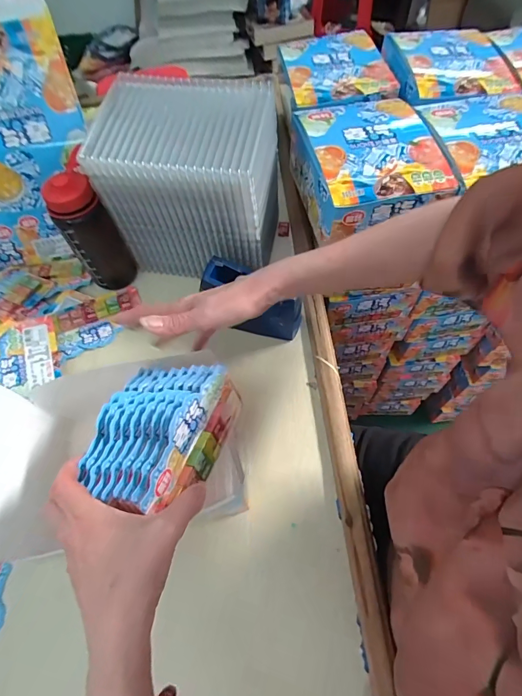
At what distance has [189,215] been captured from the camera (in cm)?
45.9

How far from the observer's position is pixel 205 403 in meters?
0.335

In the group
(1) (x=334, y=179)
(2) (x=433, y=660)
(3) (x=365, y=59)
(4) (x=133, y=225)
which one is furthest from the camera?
(3) (x=365, y=59)

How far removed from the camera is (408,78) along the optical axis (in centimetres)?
54.8

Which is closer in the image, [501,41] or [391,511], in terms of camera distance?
[391,511]

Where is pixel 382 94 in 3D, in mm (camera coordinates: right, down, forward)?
(174, -363, 537)

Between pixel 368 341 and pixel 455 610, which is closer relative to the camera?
pixel 455 610

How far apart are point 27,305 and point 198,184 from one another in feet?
1.059

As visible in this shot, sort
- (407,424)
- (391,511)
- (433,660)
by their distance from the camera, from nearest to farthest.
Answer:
(433,660) → (391,511) → (407,424)

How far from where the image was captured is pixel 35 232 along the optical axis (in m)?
0.572

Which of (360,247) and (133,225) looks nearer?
(360,247)

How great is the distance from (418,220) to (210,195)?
220 mm

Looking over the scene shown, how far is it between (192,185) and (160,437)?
271 mm

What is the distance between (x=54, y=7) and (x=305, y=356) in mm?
2342

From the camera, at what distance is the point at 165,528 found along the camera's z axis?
257 millimetres

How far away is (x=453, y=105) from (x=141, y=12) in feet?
6.126

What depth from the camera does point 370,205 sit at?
436 millimetres

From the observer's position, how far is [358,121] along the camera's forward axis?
488 mm

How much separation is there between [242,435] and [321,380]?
121 millimetres

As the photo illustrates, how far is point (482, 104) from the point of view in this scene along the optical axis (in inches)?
19.90

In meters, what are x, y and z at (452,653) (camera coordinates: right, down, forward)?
(0.117, 0.186, 0.229)

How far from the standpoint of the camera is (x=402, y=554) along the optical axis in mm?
325

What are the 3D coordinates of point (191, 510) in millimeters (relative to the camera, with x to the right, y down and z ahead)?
(-52, 121, 279)
